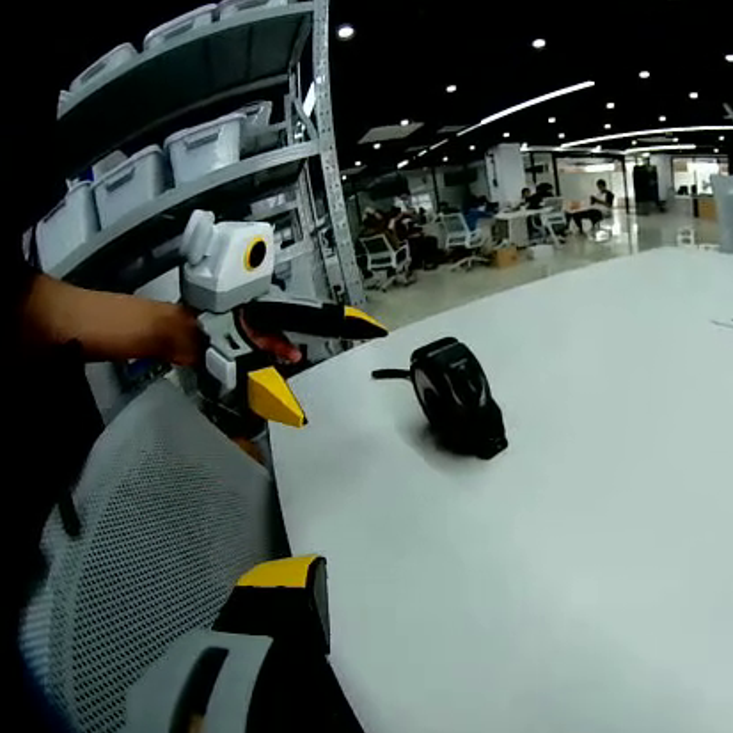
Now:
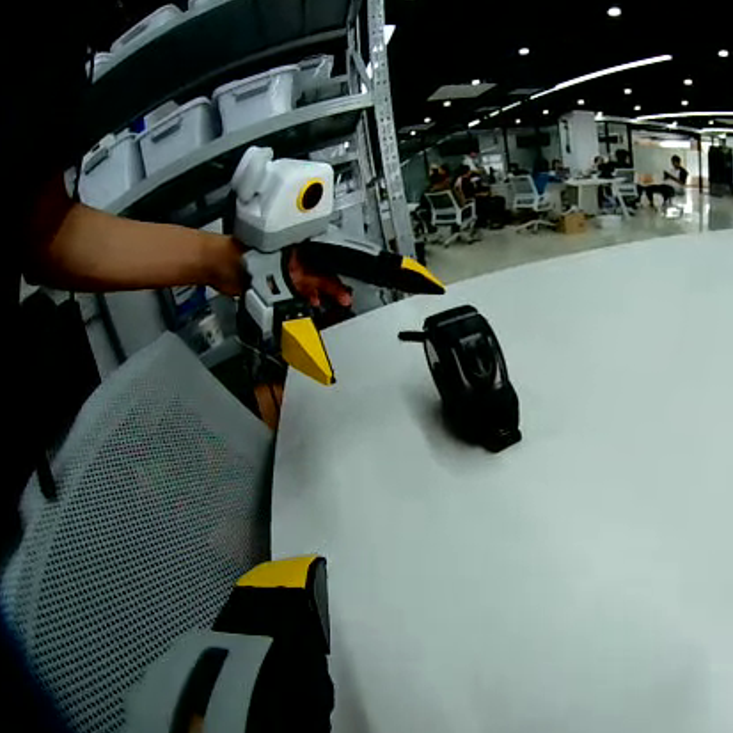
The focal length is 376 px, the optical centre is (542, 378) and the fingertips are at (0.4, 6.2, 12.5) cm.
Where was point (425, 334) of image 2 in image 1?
[410, 367]
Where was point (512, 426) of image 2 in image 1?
[500, 435]
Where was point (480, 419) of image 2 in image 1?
[472, 431]
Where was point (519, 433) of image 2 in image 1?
[506, 441]
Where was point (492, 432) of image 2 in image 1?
[484, 441]
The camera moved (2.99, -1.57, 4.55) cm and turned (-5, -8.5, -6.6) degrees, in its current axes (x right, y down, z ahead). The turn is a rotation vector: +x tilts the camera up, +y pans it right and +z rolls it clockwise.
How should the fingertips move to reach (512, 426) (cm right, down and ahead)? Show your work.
In image 1: (500, 435)
Lens distortion: small
Without the rotation = (500, 435) rotated by (5, 8.5, 6.6) degrees = (552, 400)
Parallax in x = 552 - 512 = 40 px
Pixels from centre = 552 - 542 = 10 px
Depth = (focal length × move right - pixels from centre × move ahead) / parallax = (376 × 2.99 - 10 × 4.55) / 40 = (1124.24 - 45.5) / 40 = 1078.74 / 40 = 27.0 cm
Right of the camera = (x - centre x) × depth / focal length = (512 - 542) × 27.0 / 376 = -2.2 cm
Down from the camera = (y - centre y) × depth / focal length = (426 - 378) × 27.0 / 376 = 3.4 cm
Offset = (right, down, depth) - fingertips = (-2.2, 3.4, 27.0) - (0.4, 6.2, 12.5) = (-2.6, -2.8, 14.5) cm
Between the fingers? no
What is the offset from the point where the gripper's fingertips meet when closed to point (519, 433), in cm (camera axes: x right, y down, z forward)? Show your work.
In image 1: (506, 441)
Lens distortion: small
Without the rotation = (506, 441) rotated by (5, 8.5, 6.6) degrees = (557, 406)
Parallax in x = 557 - 519 = 38 px
Pixels from centre = 557 - 542 = 15 px
Depth = (focal length × move right - pixels from centre × move ahead) / parallax = (376 × 2.99 - 15 × 4.55) / 38 = (1124.24 - 68.25) / 38 = 1055.99 / 38 = 27.8 cm
Right of the camera = (x - centre x) × depth / focal length = (519 - 542) × 27.8 / 376 = -1.7 cm
Down from the camera = (y - centre y) × depth / focal length = (433 - 378) × 27.8 / 376 = 4.1 cm
Offset = (right, down, depth) - fingertips = (-1.7, 4.1, 27.8) - (0.4, 6.2, 12.5) = (-2.1, -2.1, 15.3) cm
Between the fingers? no
